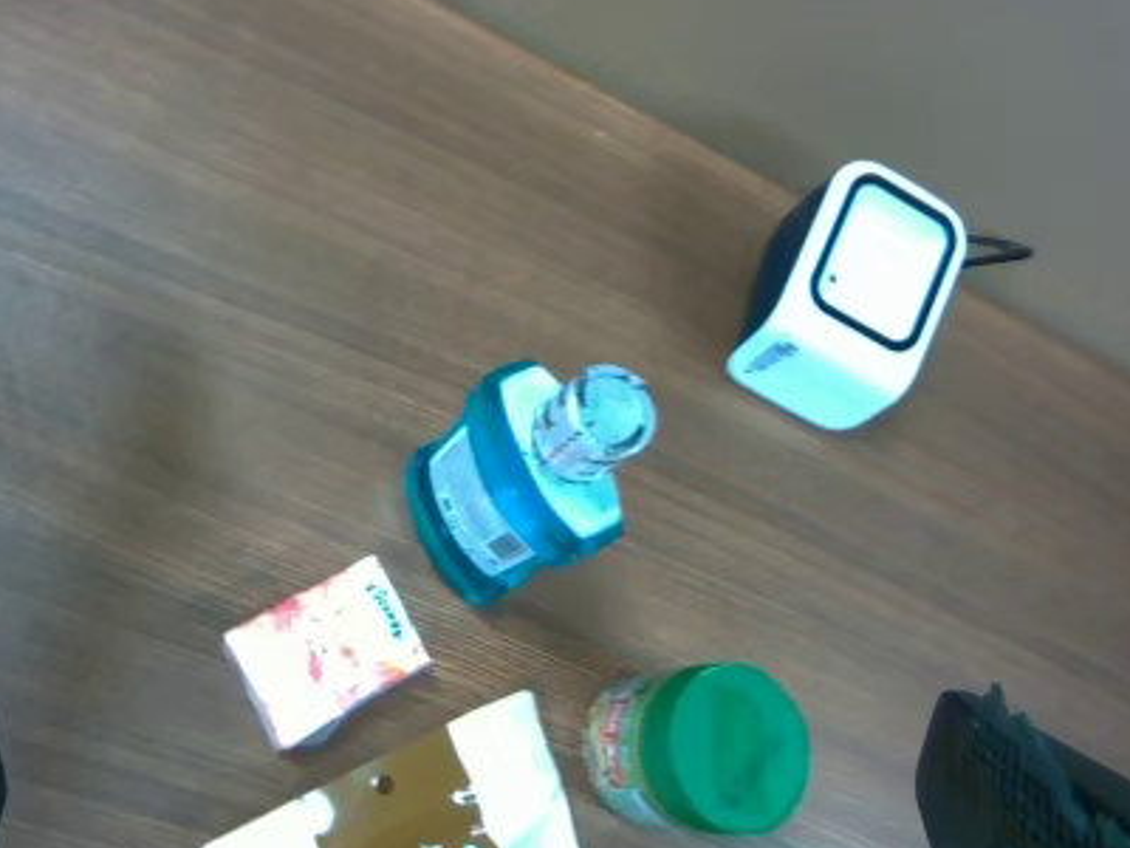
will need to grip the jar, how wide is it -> That'd be about 6.1 centimeters.
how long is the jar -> Looks like 9.7 centimeters.
